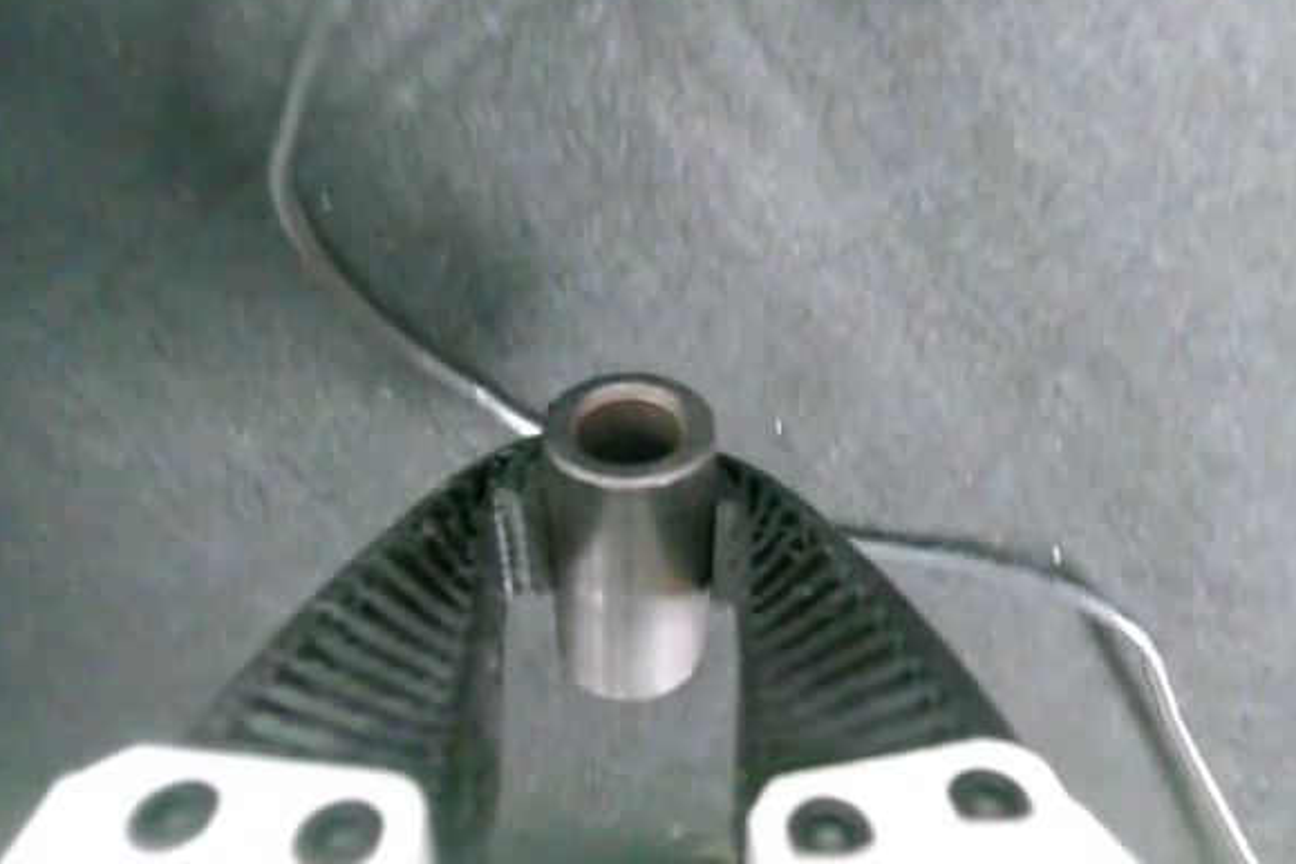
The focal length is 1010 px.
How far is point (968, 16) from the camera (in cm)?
12.8
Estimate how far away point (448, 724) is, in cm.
8.6
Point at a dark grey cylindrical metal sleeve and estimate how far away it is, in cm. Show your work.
Position in the image: (627, 439)
Edges: (549, 537), (712, 537)
Apparent size = 712 - 549 = 163 px
True size ~ 1.9 cm
Distance = focal length * true size / apparent size = 1010 * 1.9 / 163 = 11.8 cm
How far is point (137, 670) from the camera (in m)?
0.195
